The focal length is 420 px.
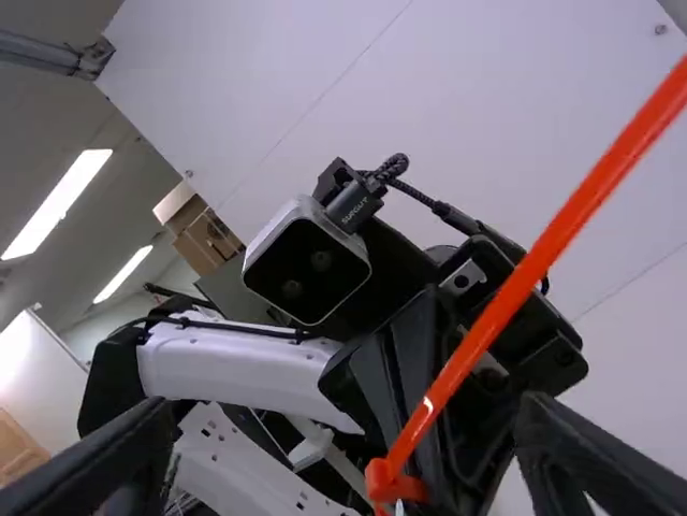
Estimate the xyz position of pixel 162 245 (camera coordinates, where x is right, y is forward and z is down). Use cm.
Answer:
(-176.6, 406.7, -16.8)

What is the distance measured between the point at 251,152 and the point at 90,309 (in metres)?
4.019

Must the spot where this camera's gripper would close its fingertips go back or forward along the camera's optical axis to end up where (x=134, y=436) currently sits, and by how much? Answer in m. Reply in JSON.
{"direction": "back", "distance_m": 0.018}

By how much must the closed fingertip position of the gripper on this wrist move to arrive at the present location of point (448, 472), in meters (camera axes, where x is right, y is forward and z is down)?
(0.028, 0.022, 0.024)

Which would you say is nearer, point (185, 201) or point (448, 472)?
point (448, 472)

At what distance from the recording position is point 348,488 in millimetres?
1084

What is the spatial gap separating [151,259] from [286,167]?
379.4cm

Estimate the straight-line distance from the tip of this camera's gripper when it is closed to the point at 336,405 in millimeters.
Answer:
103

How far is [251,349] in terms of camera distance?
0.308 meters

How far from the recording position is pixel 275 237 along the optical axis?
16.3 cm

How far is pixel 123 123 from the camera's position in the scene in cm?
272.3

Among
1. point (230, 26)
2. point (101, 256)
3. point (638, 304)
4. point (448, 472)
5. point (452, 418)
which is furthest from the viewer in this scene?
point (101, 256)

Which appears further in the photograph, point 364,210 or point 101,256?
point 101,256

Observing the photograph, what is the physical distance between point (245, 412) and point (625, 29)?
0.910 metres

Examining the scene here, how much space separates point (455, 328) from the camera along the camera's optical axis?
0.161 meters

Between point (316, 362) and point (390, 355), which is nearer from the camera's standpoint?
point (390, 355)

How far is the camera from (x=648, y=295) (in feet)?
2.120

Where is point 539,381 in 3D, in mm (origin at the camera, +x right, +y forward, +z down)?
(77, 167, 47)

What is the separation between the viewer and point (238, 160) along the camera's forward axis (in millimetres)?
776

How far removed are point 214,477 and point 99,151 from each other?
2939 millimetres

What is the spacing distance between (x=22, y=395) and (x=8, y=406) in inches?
7.03

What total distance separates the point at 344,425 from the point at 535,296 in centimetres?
17.5

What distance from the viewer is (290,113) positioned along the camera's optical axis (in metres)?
0.739

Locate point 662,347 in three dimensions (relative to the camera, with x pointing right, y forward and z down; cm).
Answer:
(41.9, 54.9, 11.2)

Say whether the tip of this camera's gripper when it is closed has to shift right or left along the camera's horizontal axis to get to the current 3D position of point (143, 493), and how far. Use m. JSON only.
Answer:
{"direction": "left", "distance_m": 0.040}

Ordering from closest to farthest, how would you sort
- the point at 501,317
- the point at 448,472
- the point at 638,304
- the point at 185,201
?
the point at 501,317
the point at 448,472
the point at 638,304
the point at 185,201

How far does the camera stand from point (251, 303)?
66.68 inches
